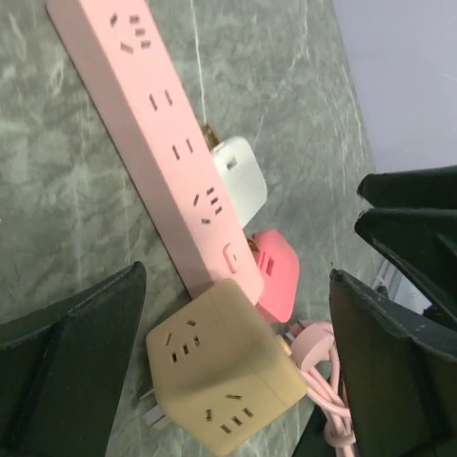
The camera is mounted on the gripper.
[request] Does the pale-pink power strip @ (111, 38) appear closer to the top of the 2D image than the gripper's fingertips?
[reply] yes
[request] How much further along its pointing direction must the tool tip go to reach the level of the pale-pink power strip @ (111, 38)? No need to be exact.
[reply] about 10 centimetres
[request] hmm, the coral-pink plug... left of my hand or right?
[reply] right
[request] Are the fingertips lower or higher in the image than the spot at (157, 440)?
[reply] higher
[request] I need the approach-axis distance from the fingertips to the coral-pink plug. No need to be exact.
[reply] about 4 centimetres
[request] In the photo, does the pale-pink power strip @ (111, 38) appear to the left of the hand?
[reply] yes
